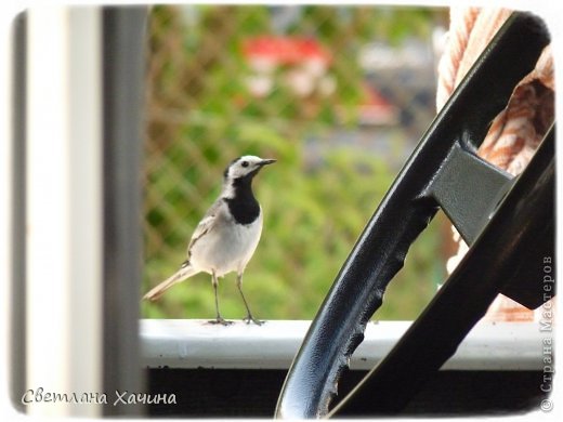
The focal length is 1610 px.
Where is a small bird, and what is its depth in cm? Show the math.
Location: (225, 234)
Edges: (210, 320), (256, 158)
Size in pixels = √((256 − 210)² + (320 − 158)²) = 168 px
Physical size ≈ 13.0 cm
Distance from the camera = focal length × physical size / size in pixels = 1610 × 13.0 / 168 = 124.6 cm
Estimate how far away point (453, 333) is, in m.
0.992
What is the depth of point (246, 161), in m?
1.264
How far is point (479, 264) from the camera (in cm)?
97.6
